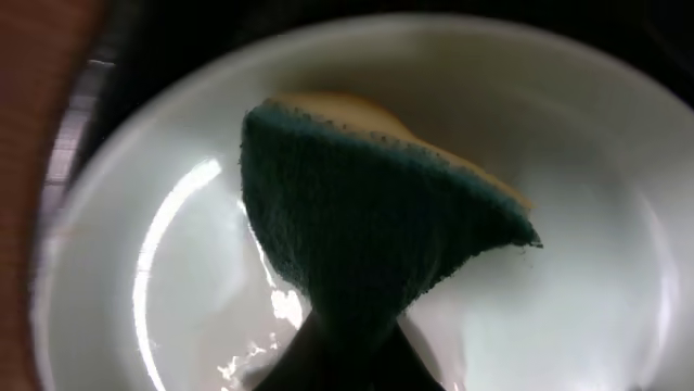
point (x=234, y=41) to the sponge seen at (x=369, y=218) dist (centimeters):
5.4
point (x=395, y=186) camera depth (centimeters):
7.0
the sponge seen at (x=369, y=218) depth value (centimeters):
7.0
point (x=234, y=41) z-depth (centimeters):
8.4
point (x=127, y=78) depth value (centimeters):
8.8
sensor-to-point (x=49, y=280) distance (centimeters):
10.0
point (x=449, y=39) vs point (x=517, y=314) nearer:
point (x=449, y=39)
